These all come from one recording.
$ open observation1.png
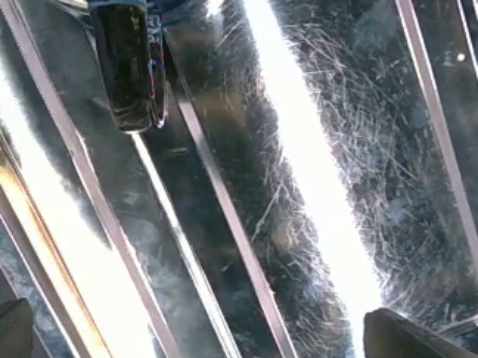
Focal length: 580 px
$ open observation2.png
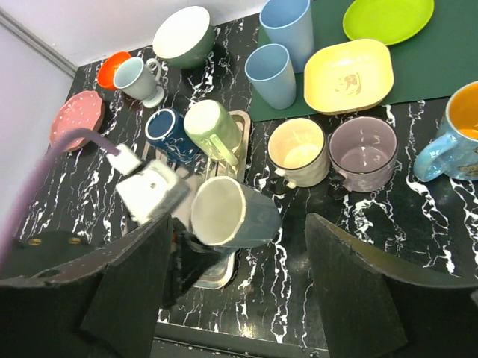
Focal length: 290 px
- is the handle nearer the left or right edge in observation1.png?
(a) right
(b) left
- b
